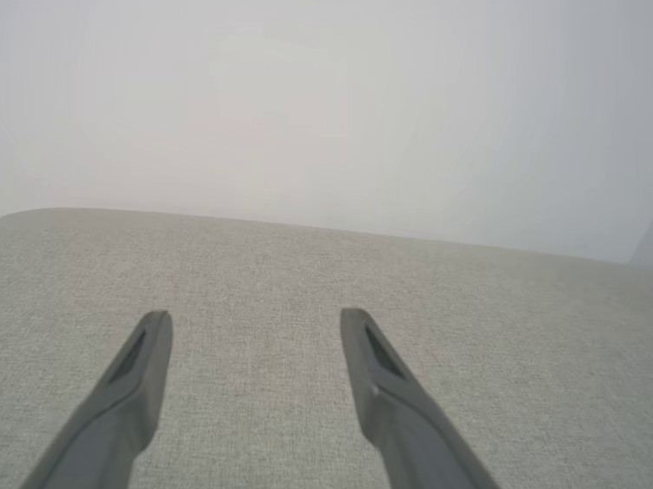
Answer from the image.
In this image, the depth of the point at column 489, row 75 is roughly 67.0 centimeters.
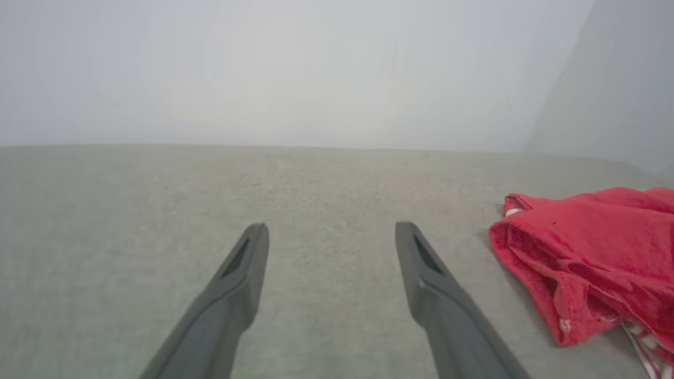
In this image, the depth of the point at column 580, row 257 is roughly 20.9 centimeters.
